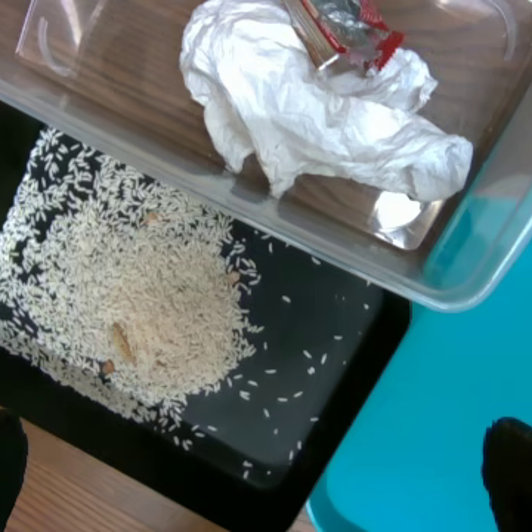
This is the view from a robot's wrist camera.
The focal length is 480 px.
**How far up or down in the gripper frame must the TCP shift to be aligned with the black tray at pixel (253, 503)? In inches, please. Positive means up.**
-8.3

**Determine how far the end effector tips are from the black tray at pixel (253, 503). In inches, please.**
10.1

